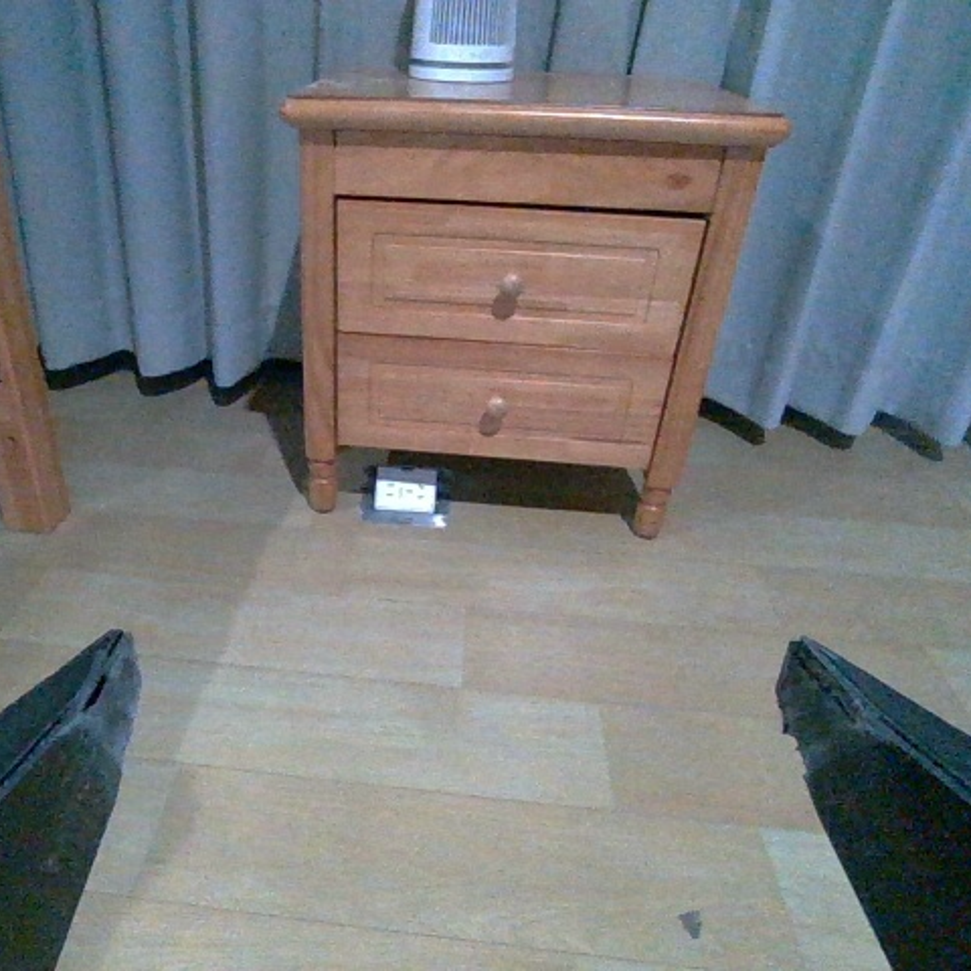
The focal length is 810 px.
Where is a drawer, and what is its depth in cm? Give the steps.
Location: (593, 282)
Edge pixels: (339, 267), (688, 287)
Apparent size = √((688 − 339)² + (287 − 267)²) = 350 px
Actual size ≈ 36.3 cm
Depth = focal length × actual size / apparent size = 810 × 36.3 / 350 = 84.0 cm
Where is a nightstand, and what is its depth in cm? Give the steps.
Location: (520, 243)
Edge pixels: (302, 280), (723, 314)
Apparent size = √((723 − 302)² + (314 − 280)²) = 422 px
Actual size ≈ 43.8 cm
Depth = focal length × actual size / apparent size = 810 × 43.8 / 422 = 84.1 cm
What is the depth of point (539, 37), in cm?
96.7
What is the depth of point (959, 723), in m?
0.776
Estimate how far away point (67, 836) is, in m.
0.084
